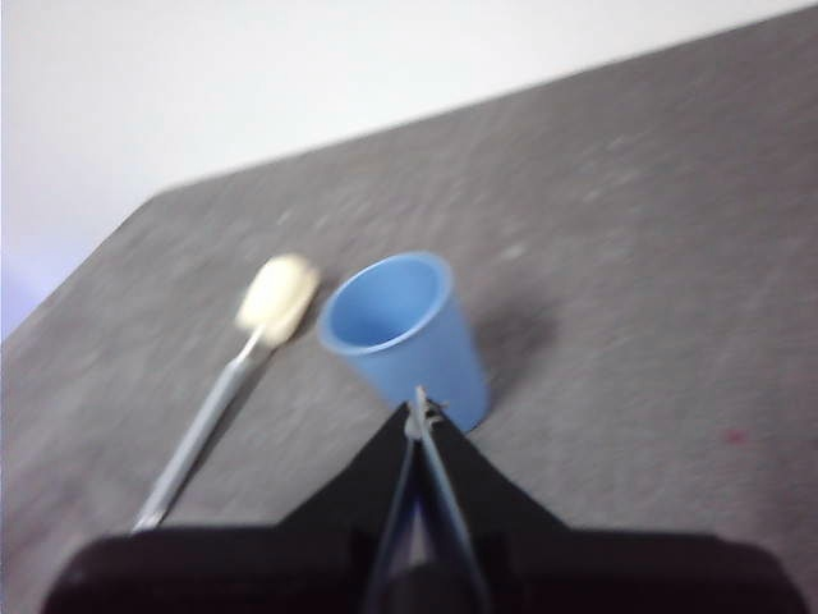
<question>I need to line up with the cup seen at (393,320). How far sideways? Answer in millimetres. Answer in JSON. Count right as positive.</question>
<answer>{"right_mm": -18}</answer>
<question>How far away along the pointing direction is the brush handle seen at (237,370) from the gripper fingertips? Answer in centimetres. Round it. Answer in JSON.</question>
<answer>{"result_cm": 35}</answer>
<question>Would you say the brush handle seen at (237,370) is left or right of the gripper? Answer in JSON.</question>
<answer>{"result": "left"}</answer>
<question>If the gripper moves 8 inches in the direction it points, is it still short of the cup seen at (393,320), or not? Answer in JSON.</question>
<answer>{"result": true}</answer>
